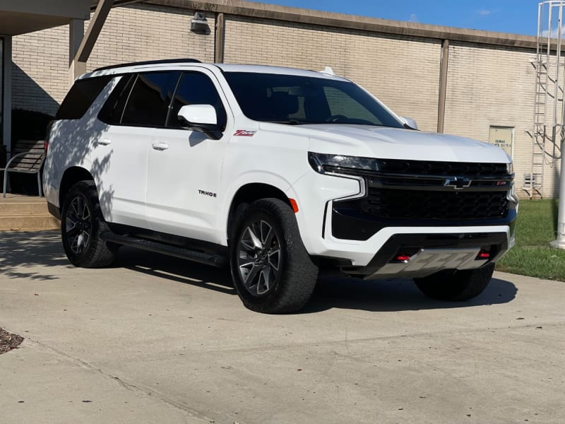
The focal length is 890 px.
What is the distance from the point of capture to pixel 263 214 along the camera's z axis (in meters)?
6.95

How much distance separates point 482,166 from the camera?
7.00 m

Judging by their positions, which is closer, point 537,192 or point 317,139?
point 317,139

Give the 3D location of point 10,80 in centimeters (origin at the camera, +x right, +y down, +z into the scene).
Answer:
(-525, -254, 1706)

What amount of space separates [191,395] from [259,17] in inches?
727

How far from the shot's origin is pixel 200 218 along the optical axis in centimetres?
764

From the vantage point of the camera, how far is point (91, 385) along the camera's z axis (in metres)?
4.94

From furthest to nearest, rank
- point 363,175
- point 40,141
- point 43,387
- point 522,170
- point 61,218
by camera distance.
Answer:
point 522,170
point 40,141
point 61,218
point 363,175
point 43,387

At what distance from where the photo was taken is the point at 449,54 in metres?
25.6

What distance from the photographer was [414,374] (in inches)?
214

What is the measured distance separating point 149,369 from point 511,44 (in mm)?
23219

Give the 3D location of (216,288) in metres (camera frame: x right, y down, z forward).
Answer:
(-0.62, 0.72, 8.35)

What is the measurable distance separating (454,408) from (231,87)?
3.92m

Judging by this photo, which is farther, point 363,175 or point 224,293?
point 224,293

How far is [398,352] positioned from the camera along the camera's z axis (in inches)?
236

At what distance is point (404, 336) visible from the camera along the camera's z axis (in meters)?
6.49

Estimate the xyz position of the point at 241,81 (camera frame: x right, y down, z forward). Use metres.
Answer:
(-0.36, -1.16, 7.88)

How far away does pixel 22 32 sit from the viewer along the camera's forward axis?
16.6 metres

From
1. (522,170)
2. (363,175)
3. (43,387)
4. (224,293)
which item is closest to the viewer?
(43,387)

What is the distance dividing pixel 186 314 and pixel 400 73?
1883 centimetres

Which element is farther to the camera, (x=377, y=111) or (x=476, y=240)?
(x=377, y=111)

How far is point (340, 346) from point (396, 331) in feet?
2.33

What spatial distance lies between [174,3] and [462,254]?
15618 mm
